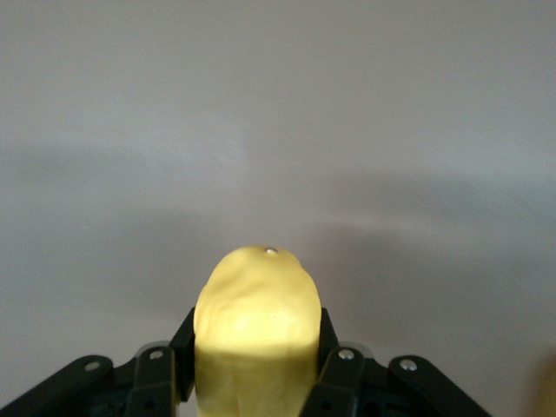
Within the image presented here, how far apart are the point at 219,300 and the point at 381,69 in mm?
214

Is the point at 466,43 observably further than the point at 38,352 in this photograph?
No

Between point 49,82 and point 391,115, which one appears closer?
point 391,115

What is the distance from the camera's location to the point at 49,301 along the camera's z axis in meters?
0.30

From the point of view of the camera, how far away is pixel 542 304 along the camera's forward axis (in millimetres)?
256

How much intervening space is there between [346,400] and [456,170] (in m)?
0.22

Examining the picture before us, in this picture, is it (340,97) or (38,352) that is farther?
(38,352)

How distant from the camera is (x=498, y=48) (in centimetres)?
24.2

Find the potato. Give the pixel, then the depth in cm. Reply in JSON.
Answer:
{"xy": [256, 334], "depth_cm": 11.7}

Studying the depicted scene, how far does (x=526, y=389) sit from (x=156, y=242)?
12.60 inches

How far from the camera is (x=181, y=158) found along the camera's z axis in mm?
276

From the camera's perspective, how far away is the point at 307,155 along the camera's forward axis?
0.868 feet

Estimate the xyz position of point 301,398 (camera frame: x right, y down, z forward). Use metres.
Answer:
(0.008, 0.067, 0.121)

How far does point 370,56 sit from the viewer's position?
0.25m

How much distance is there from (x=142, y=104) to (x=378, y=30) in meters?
0.19

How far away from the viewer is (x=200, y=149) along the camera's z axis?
273mm

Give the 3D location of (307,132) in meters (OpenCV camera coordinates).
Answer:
(0.021, -0.062, 0.263)

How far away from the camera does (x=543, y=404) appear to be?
26.2 centimetres
